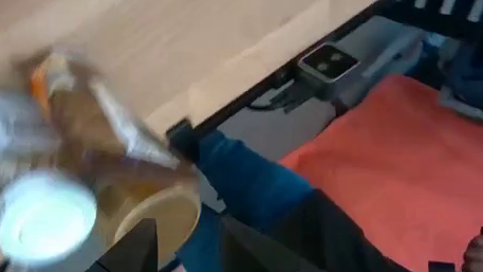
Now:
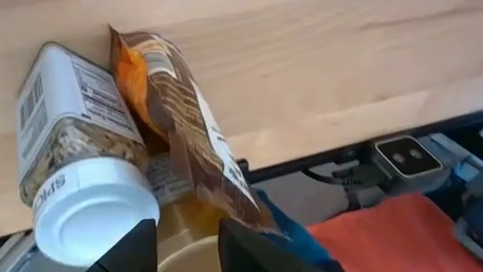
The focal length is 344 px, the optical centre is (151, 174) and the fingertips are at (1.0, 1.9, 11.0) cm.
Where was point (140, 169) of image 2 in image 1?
[69, 169]
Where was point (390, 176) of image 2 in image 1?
[319, 85]
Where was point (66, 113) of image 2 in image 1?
out of view
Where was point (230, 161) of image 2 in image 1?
[135, 140]
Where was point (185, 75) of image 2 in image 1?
[83, 78]
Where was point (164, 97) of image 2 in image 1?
[66, 106]
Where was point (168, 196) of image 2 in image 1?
[103, 182]
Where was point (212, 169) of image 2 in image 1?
[117, 155]
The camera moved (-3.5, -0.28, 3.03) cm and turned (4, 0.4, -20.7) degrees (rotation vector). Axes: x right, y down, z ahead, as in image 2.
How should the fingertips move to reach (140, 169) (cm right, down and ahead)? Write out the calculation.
In image 1: (69, 169)
Lens distortion: small
With the camera's turn undone = (69, 169) rotated by (-4, -0.4, 20.7) degrees = (69, 163)
Shift in x = 69 - 140 = -71 px
Pixels from centre = 69 - 151 = -82 px
Depth = (focal length * move right - pixels from centre * move ahead) / shift = (344 * (-3.5) - (-82) * 3.03) / (-71) = (-1204 - (-248.46)) / (-71) = -955.54 / (-71) = 13.5 cm
Right of the camera = (x - centre x) * depth / focal length = (140 - 151) * 13.5 / 344 = -0.4 cm
Down from the camera = (y - centre y) * depth / focal length = (169 - 174) * 13.5 / 344 = -0.2 cm
From the fingertips = (right, down, depth) - fingertips = (-0.4, -0.2, 13.5) - (1.0, 1.9, 11.0) = (-1.4, -2.1, 2.5) cm
Is that point where the fingertips would close? no
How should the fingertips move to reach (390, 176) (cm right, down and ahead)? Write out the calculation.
In image 1: (319, 85)
Lens distortion: small
With the camera's turn undone = (319, 85) rotated by (-4, -0.4, 20.7) degrees = (331, 173)
Shift in x = 331 - 390 = -59 px
Pixels from centre = 331 - 151 = 180 px
Depth = (focal length * move right - pixels from centre * move ahead) / shift = (344 * (-3.5) - 180 * 3.03) / (-59) = (-1204 - 545.4) / (-59) = -1749.4 / (-59) = 29.7 cm
Right of the camera: about 20.9 cm
Down from the camera: about 0.1 cm
From the fingertips = (right, down, depth) - fingertips = (20.9, 0.1, 29.7) - (1.0, 1.9, 11.0) = (19.9, -1.8, 18.7) cm
Is that point where the fingertips would close? no
